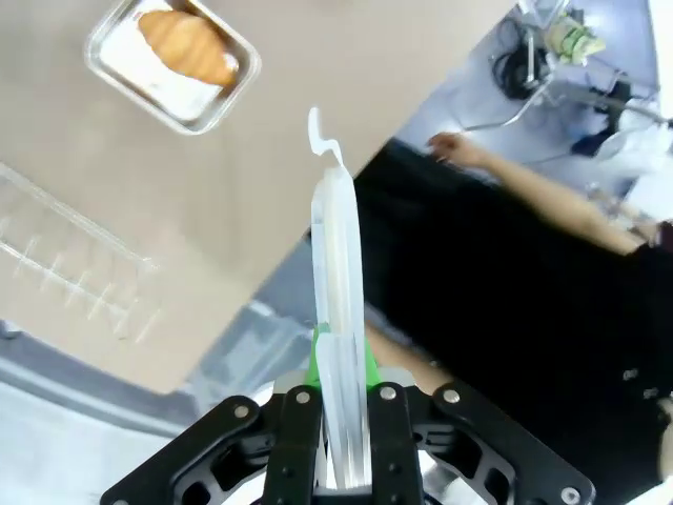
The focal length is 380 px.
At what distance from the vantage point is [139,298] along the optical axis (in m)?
0.52

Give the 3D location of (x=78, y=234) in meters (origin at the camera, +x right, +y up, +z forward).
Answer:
(-0.344, 0.035, 0.428)

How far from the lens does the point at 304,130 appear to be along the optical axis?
21.00 inches

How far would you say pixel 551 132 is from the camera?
88.88 inches

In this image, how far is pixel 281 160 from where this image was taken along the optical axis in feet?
1.76

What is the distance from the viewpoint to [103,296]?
482mm

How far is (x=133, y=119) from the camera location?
0.41 m

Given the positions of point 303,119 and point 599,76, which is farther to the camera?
point 599,76

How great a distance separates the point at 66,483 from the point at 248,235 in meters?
1.42

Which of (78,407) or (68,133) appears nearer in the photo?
(68,133)

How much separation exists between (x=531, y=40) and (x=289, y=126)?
2.00 m

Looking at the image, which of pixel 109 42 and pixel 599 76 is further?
pixel 599 76

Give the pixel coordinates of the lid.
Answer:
(339,285)

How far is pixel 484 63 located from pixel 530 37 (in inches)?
16.24

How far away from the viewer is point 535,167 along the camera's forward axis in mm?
2321

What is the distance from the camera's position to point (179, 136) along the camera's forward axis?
447 millimetres

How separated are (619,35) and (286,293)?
2.84 metres

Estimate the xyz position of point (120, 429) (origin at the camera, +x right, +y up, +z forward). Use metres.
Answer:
(-1.076, -0.841, 1.560)
